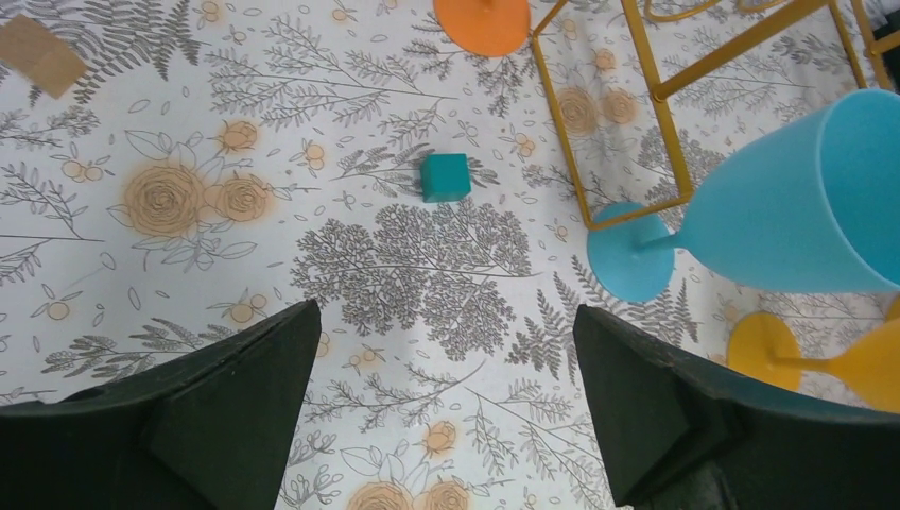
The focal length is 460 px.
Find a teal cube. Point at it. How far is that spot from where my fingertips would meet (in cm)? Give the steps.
Where the fingertips would meet: pixel (445, 317), depth ≈ 14.9 cm
Teal cube: pixel (443, 176), depth ≈ 28.1 cm
Forward = object depth - fingertip depth = 28.1 - 14.9 = 13.2 cm
Right of the fingertips ≈ -0.3 cm
Down from the fingertips ≈ -7.0 cm
Straight-line distance = sqrt(forward^2 + right^2 + down^2) = sqrt(13.2^2 + (-0.3)^2 + (-7.0)^2) = 14.9 cm
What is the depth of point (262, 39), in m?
0.29
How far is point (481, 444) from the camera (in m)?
0.29
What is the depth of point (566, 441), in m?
0.30
